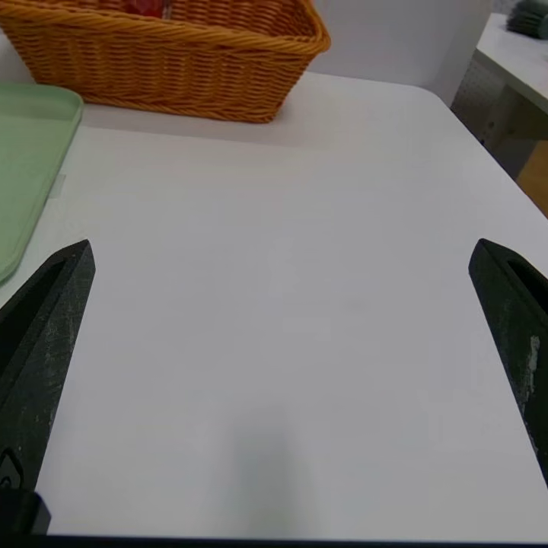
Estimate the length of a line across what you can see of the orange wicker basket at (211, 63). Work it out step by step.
Actual size ≈ 24.6 cm
Edge pixels: (23, 61), (310, 61)
Size in pixels = 310 - 23 = 287 px
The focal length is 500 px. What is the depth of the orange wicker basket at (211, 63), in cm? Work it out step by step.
Distance = focal length × actual size / size in pixels = 500 × 24.6 / 287 = 42.9 cm
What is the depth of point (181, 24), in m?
0.385
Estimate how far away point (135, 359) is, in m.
0.247
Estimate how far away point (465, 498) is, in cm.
21.6
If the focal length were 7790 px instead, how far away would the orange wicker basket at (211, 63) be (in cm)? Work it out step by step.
Distance = focal length × actual size / size in pixels = 7790 × 24.6 / 287 = 667.7 cm
